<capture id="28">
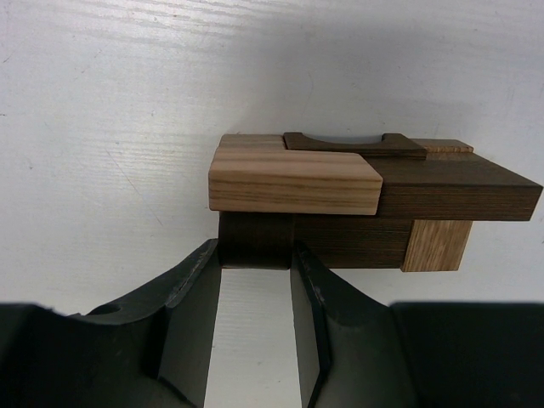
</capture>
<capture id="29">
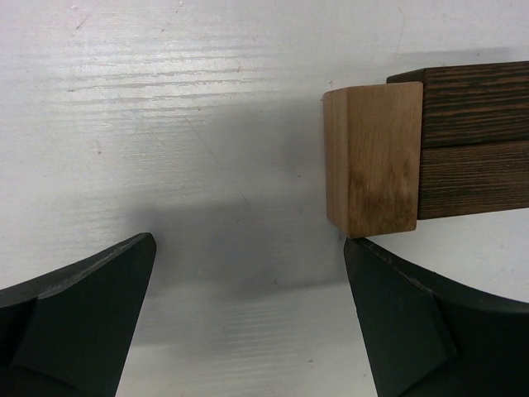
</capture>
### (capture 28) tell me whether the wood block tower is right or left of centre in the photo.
right

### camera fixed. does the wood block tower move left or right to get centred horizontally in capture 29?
left

